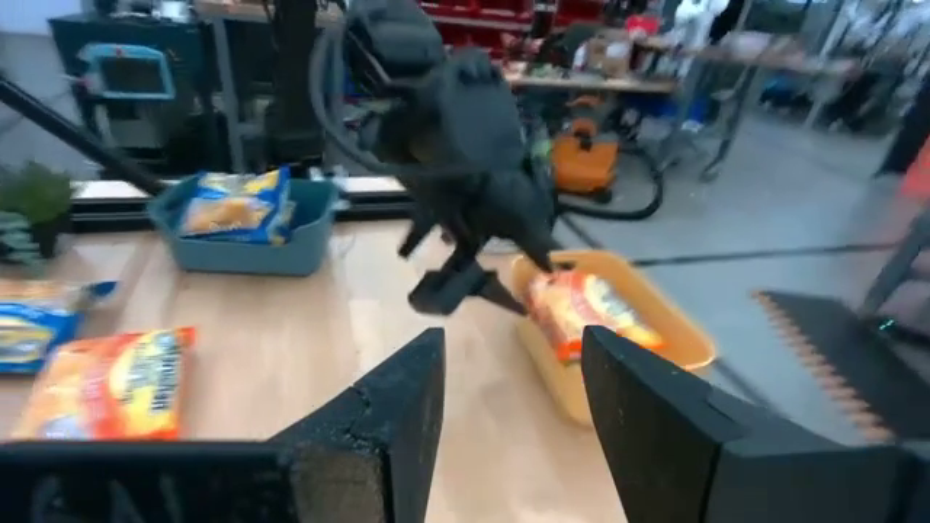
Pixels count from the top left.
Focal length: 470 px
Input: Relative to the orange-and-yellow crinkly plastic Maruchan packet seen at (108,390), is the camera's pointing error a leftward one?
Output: No.
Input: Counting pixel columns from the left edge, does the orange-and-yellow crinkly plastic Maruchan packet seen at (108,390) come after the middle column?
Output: No.
